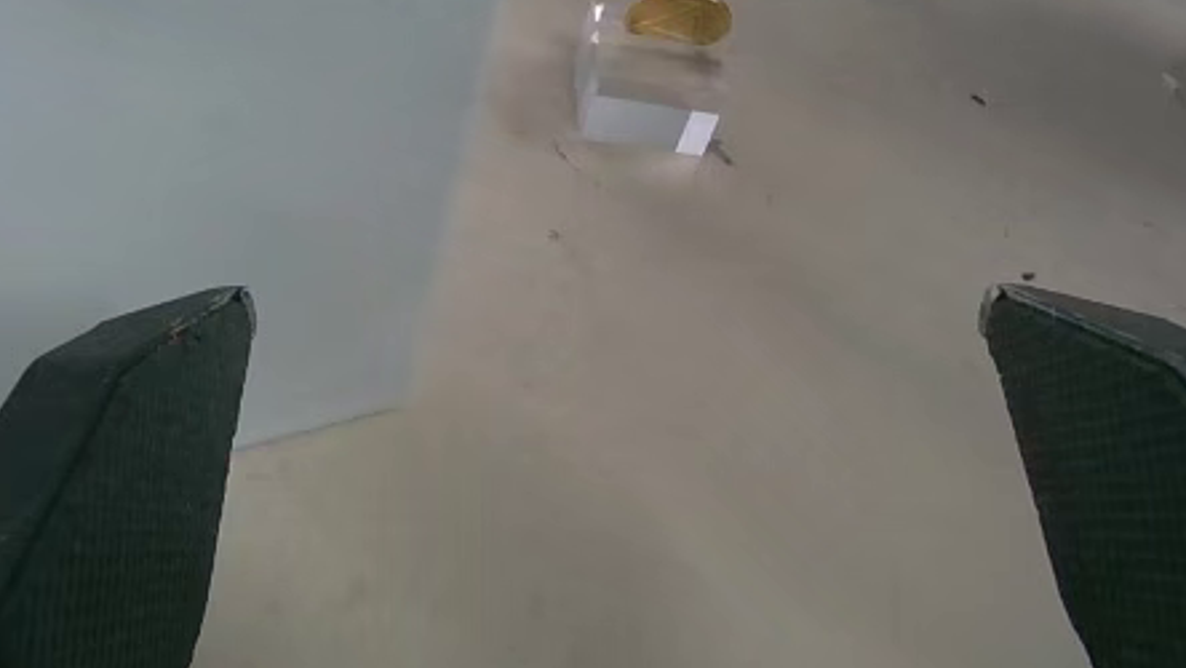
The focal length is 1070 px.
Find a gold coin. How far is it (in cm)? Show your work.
Pixel: (687, 17)
Opposite edges: (630, 6), (730, 23)
Size in pixels = √((730 - 630)² + (23 - 6)²) = 101 px
Real size ≈ 2.2 cm
Depth = focal length · real size / size in pixels = 1070 · 2.2 / 101 = 23.3 cm
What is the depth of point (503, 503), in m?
0.160
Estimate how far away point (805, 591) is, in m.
0.157
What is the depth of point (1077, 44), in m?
0.295
